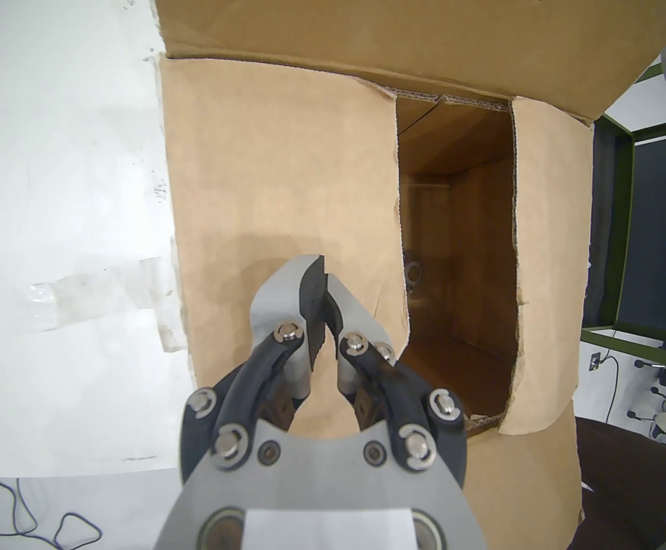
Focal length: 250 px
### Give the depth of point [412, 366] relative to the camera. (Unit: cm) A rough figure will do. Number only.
28

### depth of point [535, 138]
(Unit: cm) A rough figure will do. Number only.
15

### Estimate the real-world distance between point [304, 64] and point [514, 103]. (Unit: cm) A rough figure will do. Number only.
14

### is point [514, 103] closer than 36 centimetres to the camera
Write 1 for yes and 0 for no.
1

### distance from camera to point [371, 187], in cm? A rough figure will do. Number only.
14

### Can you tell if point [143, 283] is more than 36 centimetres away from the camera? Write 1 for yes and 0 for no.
0

